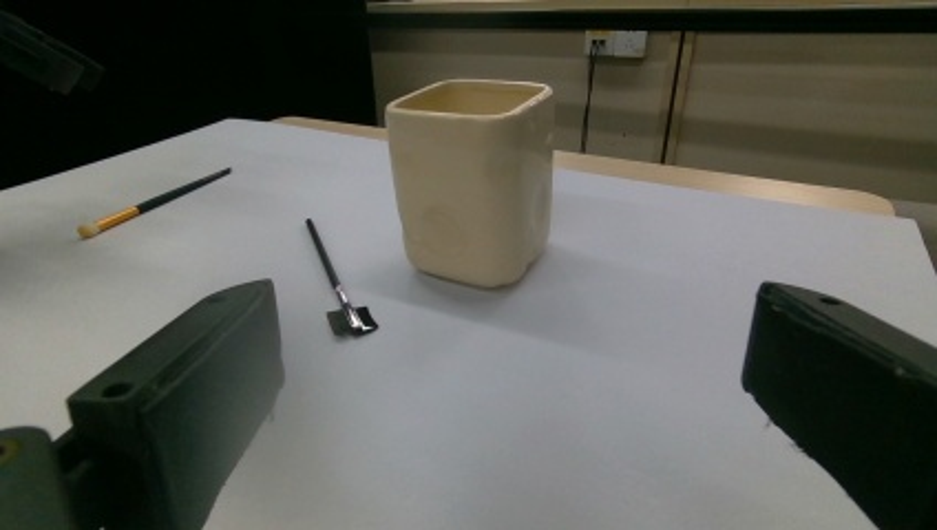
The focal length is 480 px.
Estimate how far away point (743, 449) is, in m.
0.195
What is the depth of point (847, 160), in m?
1.225
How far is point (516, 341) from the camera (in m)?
0.260
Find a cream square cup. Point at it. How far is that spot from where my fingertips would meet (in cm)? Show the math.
Where the fingertips would meet: pixel (505, 300), depth: about 11.2 cm
Cream square cup: pixel (469, 126), depth: about 24.2 cm
Forward = object depth - fingertip depth = 24.2 - 11.2 = 13.0 cm
Right of the fingertips: about -0.7 cm
Down from the fingertips: about -7.8 cm
Straight-line distance = sqrt(forward^2 + right^2 + down^2) = sqrt(13.0^2 + (-0.7)^2 + (-7.8)^2) = 15.2 cm
